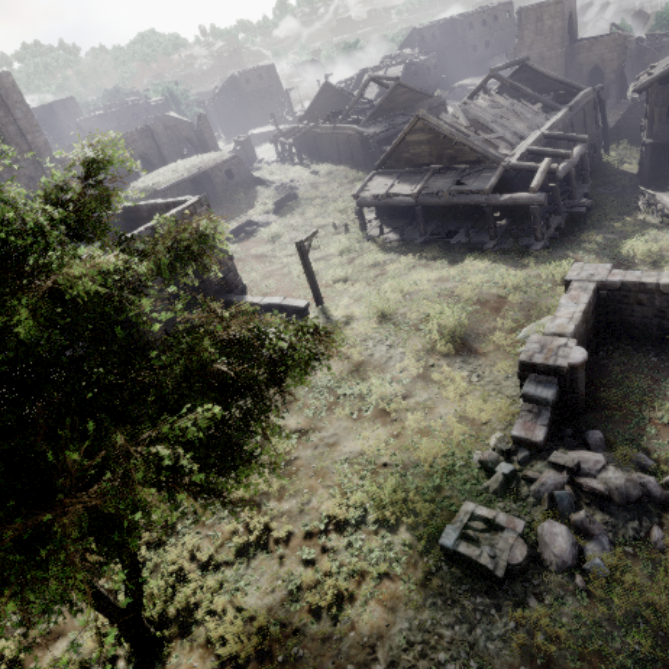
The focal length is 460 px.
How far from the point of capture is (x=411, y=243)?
26.8 m

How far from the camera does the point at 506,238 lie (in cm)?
2347

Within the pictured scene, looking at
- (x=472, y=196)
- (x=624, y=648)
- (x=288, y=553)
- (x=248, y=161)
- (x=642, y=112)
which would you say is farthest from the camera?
(x=248, y=161)

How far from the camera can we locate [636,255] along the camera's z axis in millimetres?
19924

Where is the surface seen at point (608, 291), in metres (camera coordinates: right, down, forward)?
(9.29, -1.47, 15.05)

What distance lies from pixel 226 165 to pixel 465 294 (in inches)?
1029

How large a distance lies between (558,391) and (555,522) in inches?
139

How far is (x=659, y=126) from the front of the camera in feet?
82.8

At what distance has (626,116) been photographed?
35.9 meters

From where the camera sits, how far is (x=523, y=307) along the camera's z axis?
1798 cm

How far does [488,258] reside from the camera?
2197 centimetres

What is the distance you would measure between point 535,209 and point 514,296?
5.62 metres

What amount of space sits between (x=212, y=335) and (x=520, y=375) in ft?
31.2

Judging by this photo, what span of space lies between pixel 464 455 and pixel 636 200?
20420 millimetres

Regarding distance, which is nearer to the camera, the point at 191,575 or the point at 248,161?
the point at 191,575

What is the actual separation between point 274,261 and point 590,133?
2387 centimetres

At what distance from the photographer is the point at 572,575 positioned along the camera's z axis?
9.50 m

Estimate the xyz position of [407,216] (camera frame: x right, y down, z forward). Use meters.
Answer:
(4.72, -7.63, 28.91)

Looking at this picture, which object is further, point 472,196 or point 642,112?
point 642,112

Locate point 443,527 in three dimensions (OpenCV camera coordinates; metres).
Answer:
(2.52, 4.36, 10.84)

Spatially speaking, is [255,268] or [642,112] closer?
[255,268]

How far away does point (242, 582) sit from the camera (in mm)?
10915

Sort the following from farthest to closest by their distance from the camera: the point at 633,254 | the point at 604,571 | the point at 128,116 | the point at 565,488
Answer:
1. the point at 128,116
2. the point at 633,254
3. the point at 565,488
4. the point at 604,571
